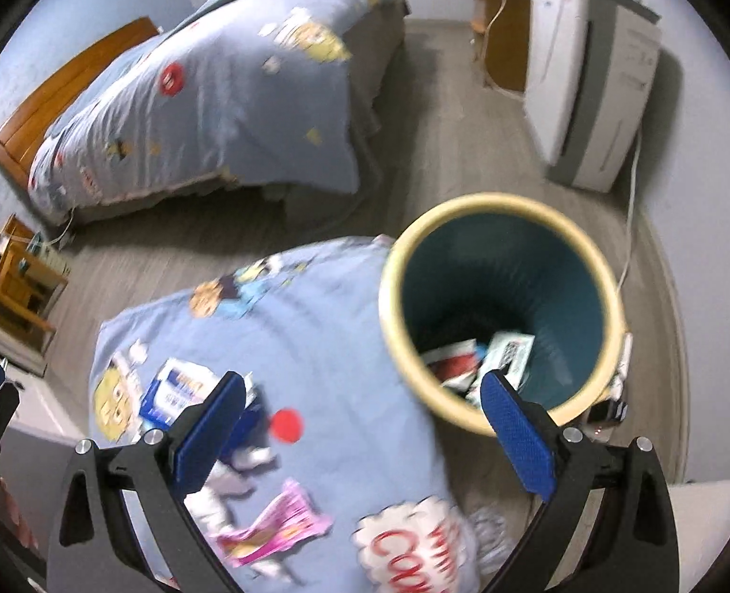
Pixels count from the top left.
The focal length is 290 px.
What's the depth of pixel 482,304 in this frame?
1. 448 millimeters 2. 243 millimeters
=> 1. 448 millimeters
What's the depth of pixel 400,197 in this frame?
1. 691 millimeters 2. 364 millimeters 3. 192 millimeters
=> 1. 691 millimeters
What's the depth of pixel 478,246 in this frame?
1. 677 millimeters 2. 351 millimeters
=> 2. 351 millimeters
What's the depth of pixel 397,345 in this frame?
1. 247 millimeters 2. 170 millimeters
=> 1. 247 millimeters
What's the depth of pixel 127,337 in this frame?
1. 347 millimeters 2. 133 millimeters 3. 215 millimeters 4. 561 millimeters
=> 1. 347 millimeters
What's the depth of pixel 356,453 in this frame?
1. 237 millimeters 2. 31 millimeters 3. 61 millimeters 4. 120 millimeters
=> 1. 237 millimeters
